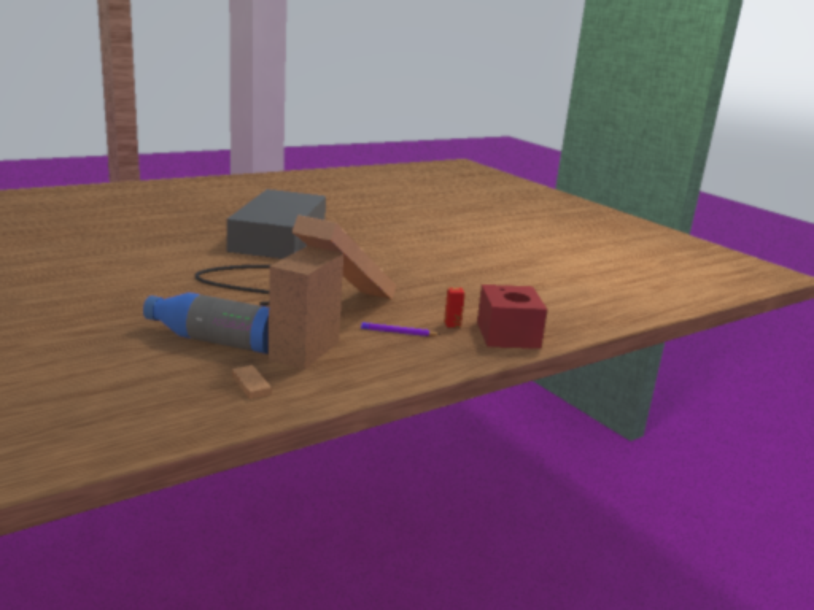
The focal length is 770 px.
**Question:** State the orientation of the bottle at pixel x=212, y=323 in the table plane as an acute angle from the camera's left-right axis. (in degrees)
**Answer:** 16 degrees.

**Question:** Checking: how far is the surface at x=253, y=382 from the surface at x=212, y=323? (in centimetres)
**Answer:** 11 cm.

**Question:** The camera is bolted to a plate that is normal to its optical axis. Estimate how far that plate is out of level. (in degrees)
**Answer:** 68 degrees.

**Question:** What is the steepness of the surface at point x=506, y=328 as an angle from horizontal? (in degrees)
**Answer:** 90 degrees.

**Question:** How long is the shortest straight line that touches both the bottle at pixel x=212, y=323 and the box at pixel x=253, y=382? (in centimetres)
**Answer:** 3 cm.

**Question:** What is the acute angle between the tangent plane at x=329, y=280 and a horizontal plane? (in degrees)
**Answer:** 90 degrees.

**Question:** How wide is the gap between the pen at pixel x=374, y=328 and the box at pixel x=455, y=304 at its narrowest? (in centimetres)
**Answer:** 3 cm.

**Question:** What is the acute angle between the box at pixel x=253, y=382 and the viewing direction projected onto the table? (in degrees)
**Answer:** 33 degrees.

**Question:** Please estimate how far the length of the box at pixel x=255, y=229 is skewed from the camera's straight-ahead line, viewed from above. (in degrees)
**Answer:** 6 degrees.

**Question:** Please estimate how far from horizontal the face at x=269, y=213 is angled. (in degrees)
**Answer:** 0 degrees.

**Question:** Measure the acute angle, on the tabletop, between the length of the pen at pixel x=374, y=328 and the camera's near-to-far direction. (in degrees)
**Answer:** 86 degrees.

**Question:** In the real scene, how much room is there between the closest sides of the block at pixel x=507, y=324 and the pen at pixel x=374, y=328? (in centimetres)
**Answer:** 6 cm.

